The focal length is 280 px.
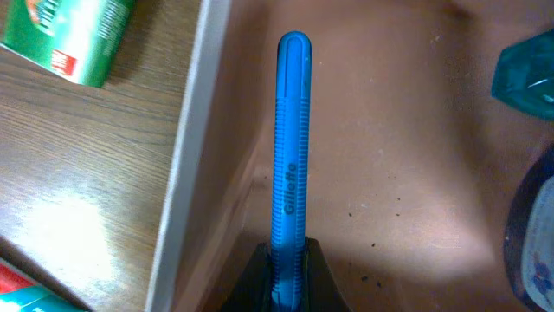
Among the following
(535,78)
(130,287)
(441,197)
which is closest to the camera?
(535,78)

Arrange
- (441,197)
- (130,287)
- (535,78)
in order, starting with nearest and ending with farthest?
(535,78)
(441,197)
(130,287)

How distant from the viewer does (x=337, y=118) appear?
152 millimetres

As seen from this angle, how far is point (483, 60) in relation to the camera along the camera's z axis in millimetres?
136

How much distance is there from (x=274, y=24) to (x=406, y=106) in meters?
0.083

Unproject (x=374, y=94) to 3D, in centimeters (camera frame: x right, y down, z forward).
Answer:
(5.2, -3.2, 14.7)

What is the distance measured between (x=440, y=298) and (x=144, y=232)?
0.180 meters

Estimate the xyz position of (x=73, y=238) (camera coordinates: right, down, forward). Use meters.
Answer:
(-0.140, 0.058, 0.193)

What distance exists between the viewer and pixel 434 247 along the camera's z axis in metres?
0.150

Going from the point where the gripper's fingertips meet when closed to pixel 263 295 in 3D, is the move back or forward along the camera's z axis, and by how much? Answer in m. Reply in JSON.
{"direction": "back", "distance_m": 0.025}

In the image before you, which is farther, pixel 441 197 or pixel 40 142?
pixel 40 142

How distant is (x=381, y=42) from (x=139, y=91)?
0.142 m

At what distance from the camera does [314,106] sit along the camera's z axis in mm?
153

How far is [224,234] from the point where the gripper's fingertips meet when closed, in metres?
0.082

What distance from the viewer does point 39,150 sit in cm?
19.0

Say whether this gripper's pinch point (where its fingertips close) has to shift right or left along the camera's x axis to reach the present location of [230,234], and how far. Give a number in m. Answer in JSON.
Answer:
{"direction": "left", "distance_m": 0.026}

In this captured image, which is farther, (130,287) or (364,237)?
(130,287)

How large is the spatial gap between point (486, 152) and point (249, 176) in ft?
0.408

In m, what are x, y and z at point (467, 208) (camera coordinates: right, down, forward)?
(0.101, 0.028, 0.145)

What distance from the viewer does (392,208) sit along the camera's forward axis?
0.152 metres

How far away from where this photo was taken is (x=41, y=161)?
19.0 cm

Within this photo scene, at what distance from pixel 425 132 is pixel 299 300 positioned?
11.0 centimetres

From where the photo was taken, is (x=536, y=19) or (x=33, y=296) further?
(x=33, y=296)

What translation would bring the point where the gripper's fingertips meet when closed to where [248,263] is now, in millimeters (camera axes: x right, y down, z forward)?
(-7, -5, -19)

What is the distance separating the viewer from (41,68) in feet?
0.600

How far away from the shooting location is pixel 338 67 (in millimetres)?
149

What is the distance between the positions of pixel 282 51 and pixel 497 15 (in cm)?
12.0
